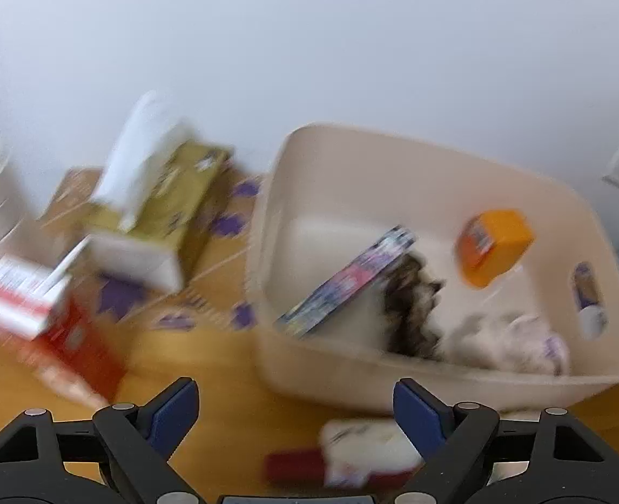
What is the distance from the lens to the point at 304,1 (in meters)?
0.29

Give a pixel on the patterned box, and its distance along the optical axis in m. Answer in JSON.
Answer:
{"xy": [350, 281], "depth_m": 0.327}

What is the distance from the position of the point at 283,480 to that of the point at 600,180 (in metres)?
0.49

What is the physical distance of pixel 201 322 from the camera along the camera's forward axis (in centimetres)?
30.5

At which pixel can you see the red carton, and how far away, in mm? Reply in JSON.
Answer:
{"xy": [82, 346], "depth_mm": 213}

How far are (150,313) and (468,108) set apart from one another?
0.35m

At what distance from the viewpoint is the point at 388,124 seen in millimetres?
383

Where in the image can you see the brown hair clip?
(412, 308)

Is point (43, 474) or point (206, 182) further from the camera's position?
point (206, 182)

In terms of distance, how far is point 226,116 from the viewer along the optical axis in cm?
37.7

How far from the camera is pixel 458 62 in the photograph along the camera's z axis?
32.5 cm

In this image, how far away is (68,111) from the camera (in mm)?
356

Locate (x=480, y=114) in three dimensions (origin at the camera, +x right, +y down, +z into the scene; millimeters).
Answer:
(173, -143, 366)

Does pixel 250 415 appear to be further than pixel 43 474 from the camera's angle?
Yes

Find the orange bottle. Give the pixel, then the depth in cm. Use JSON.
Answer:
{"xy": [493, 246], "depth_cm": 32.0}

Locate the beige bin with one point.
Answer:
[406,373]

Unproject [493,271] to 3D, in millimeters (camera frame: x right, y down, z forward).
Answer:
(171, 15, 346)

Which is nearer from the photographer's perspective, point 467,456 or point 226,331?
point 467,456

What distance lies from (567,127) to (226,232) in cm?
37.7

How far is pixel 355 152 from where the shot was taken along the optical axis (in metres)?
0.33

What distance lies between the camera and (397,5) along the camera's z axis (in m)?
0.29

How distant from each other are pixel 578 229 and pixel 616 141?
5.92 inches
